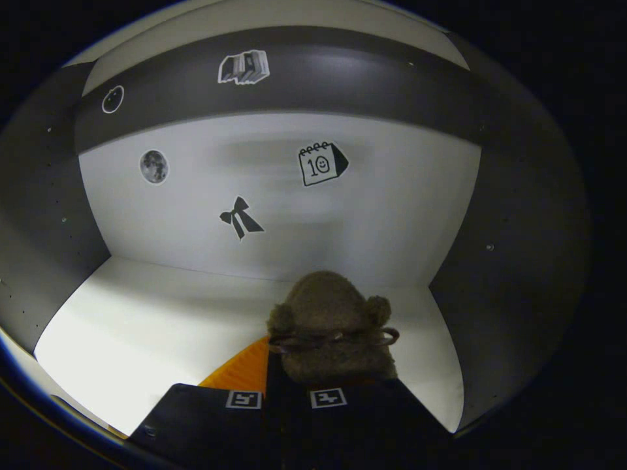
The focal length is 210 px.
Question: Compare the depth of pixel (277, 252) and pixel (250, 140). Which is farther? Use a full sentence.
Answer: For pixel (277, 252) versus pixel (250, 140), the deeper object is pixel (277, 252).

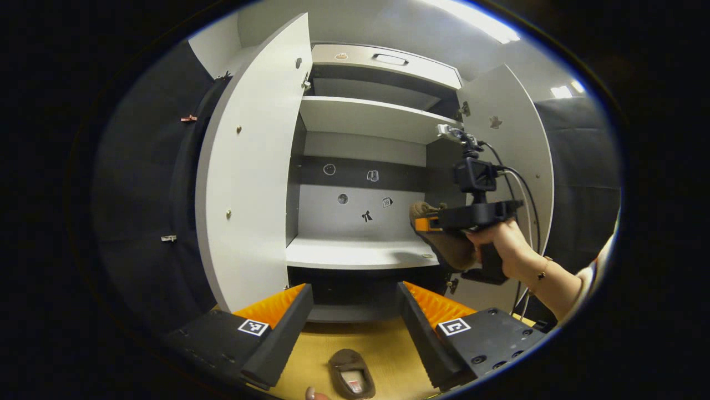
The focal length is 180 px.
Question: Compare the depth of pixel (303, 183) and pixel (258, 305). Which is farther? Use a full sentence.
Answer: For pixel (303, 183) versus pixel (258, 305), the deeper object is pixel (303, 183).

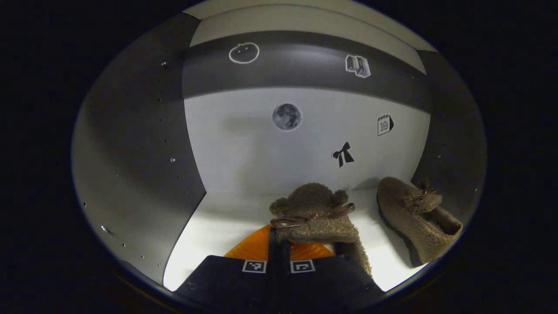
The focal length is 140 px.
Question: Compare the depth of pixel (273, 91) and pixel (230, 176). Which is farther? Use a full sentence.
Answer: For pixel (273, 91) versus pixel (230, 176), the deeper object is pixel (230, 176).

